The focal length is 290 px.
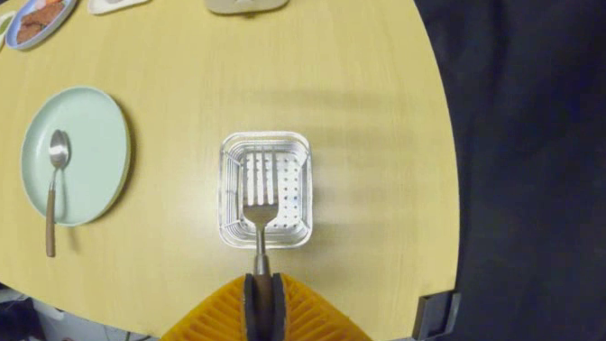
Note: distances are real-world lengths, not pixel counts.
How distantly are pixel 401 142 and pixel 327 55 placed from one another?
0.165m

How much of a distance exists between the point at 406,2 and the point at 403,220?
16.13 inches

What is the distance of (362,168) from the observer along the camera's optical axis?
340mm

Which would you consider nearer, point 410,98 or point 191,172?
point 191,172

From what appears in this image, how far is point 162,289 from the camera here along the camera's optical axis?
0.301 metres

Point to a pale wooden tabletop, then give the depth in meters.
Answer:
[335,91], 0.355 meters

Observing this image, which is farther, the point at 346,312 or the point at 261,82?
the point at 261,82

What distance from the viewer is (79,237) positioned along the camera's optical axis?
298 mm

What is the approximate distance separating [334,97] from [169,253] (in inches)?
11.78

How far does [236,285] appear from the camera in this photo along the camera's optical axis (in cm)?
12.8

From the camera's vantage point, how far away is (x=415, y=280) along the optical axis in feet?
1.058

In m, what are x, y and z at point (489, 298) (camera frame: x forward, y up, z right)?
(0.362, -0.250, 0.319)

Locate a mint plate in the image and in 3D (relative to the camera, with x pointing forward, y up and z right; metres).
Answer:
[96,135], at (0.312, 0.049, -0.273)

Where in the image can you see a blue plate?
(41,13)

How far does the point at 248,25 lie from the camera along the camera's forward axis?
1.186 feet

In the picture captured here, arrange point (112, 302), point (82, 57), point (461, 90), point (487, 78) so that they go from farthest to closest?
point (461, 90) → point (487, 78) → point (82, 57) → point (112, 302)

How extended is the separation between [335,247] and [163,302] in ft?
0.748

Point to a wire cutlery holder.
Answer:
(291, 191)

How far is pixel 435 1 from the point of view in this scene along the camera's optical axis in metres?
0.628

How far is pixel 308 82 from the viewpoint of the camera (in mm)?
354

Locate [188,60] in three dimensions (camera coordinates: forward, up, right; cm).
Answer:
(34.5, 16.9, -15.2)
